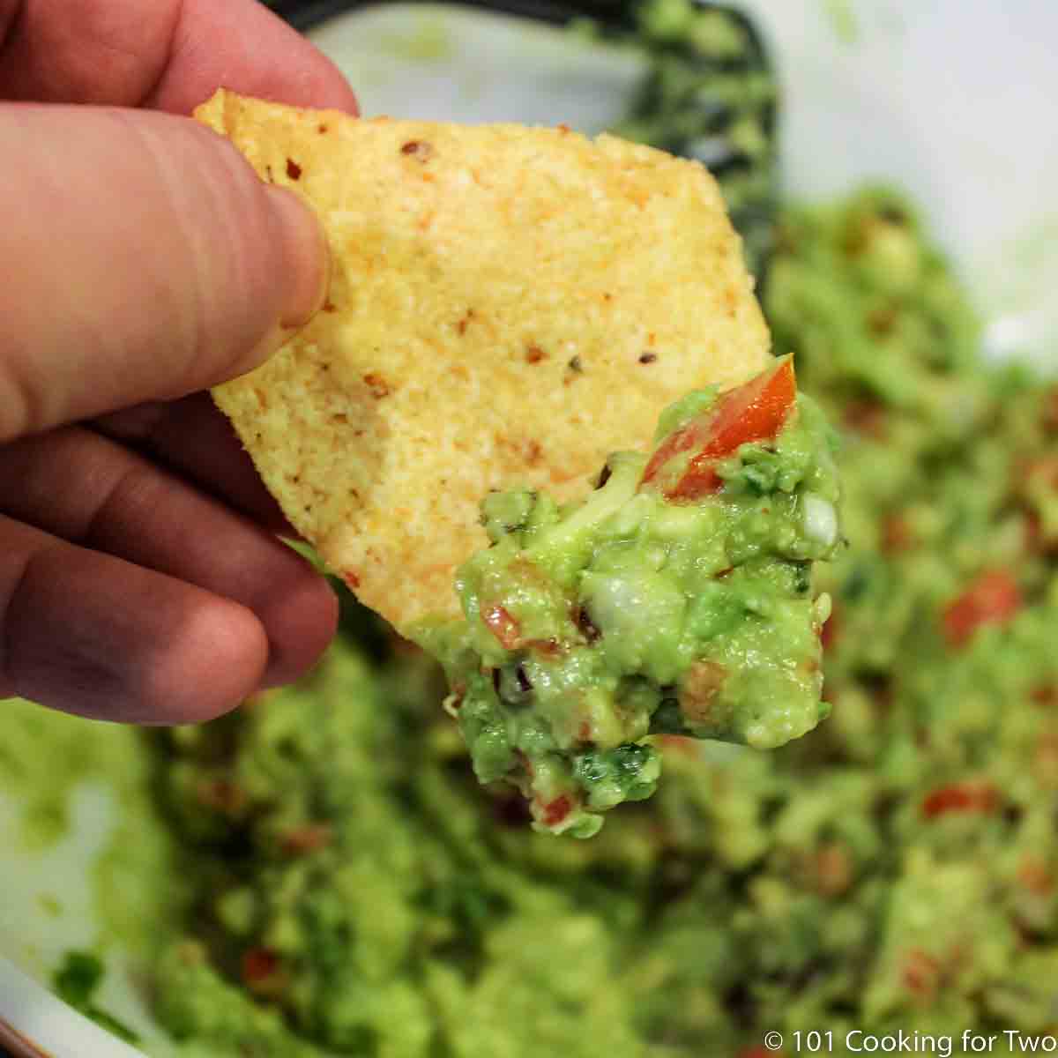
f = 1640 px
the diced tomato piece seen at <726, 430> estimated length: 13 millimeters
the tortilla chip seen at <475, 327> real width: 43 millimeters
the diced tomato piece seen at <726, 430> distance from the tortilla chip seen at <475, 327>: 25 millimeters
